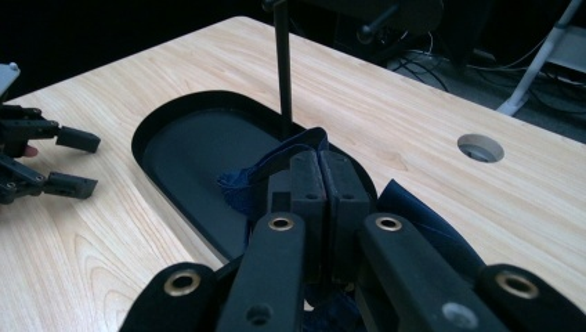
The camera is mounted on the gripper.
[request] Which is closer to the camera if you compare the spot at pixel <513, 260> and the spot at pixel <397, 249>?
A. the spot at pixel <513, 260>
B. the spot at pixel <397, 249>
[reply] B
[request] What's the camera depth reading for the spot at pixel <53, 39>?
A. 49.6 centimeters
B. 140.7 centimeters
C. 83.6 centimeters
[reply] C
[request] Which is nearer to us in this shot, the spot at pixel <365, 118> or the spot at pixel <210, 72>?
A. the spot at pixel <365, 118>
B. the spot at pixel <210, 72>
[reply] A
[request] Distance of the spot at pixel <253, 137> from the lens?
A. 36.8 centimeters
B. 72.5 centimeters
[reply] A
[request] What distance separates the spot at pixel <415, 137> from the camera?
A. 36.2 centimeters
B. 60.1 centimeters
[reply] A
